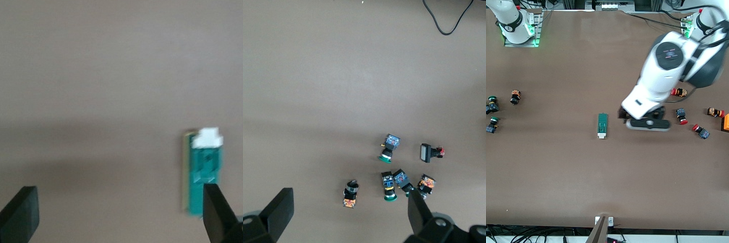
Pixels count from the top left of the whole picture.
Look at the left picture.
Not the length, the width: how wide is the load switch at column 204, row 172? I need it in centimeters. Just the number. 6
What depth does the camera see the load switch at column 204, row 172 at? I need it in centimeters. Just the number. 40
